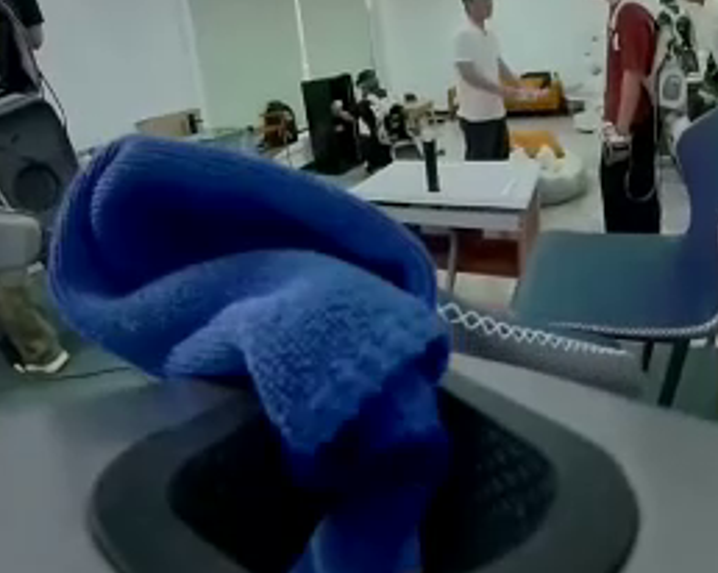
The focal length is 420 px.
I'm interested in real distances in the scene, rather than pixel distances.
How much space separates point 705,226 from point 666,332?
23.6cm

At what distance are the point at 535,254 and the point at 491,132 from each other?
5.654 feet

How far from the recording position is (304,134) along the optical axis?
4530 mm

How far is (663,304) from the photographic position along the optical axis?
71.6 cm

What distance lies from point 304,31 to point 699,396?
16.125ft

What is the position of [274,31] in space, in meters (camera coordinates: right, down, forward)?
(-0.964, -2.670, 3.911)

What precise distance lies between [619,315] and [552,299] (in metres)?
0.134

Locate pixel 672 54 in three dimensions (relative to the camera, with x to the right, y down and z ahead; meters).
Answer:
(1.344, -0.888, 1.324)

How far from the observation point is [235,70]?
11.990ft

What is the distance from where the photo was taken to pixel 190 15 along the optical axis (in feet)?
9.950

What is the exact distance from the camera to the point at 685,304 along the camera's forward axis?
2.266ft

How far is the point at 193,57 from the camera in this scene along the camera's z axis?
3064 mm

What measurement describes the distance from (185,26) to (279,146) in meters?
1.510

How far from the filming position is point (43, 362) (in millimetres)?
1486

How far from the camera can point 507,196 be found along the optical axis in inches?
47.42

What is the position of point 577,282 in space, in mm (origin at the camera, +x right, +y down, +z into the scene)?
(456, 10, 845)

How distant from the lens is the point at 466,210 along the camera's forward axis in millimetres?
1254

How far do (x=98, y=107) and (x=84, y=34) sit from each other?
53.6cm
